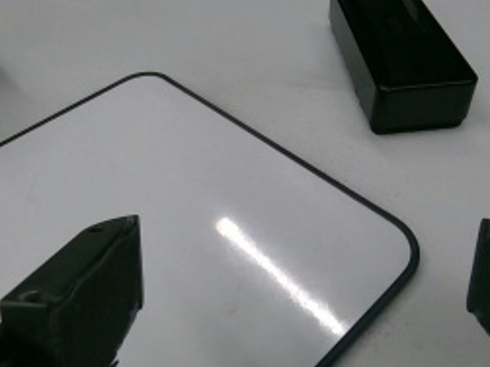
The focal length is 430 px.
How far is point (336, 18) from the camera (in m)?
0.269
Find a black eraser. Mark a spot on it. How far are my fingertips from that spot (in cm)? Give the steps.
Where the fingertips would meet: pixel (296, 231), depth ≈ 11.2 cm
Black eraser: pixel (410, 73), depth ≈ 20.4 cm
Ahead = object depth - fingertip depth = 20.4 - 11.2 = 9.2 cm
Right of the fingertips ≈ 6.3 cm
Down from the fingertips ≈ -7.1 cm
Distance = √(ahead² + right² + down²) = √(9.2² + 6.3² + (-7.1)²) = 13.2 cm
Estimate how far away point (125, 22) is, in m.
0.325
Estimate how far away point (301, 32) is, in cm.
29.2
